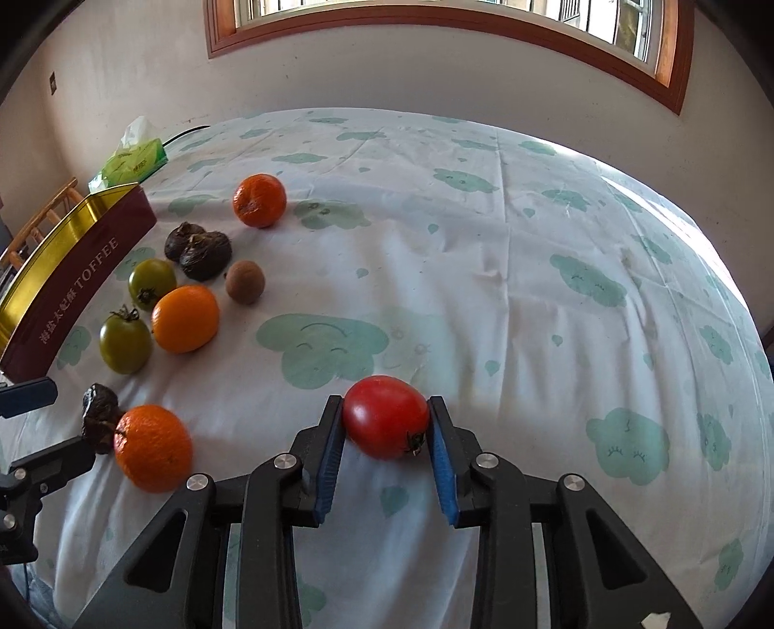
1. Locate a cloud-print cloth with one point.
(532, 291)
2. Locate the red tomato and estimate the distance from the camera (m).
(385, 416), 0.100 meters
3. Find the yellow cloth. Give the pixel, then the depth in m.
I don't see the yellow cloth anywhere in the frame.
